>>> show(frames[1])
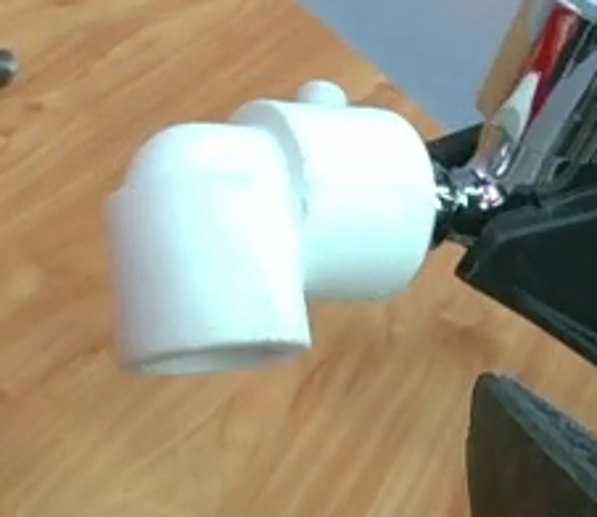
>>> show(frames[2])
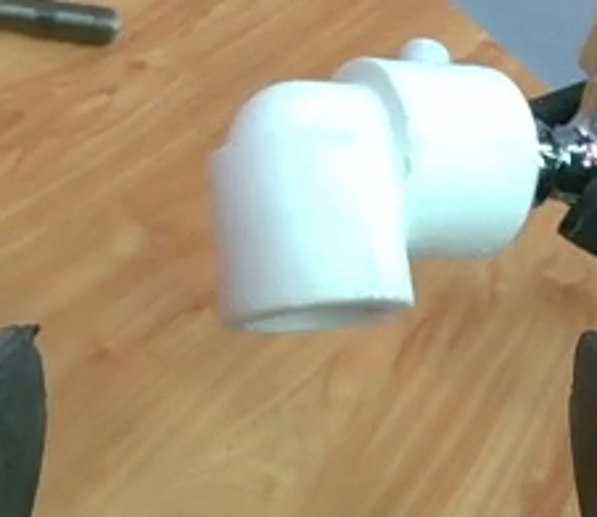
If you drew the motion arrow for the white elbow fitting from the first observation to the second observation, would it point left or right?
Right

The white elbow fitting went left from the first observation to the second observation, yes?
No

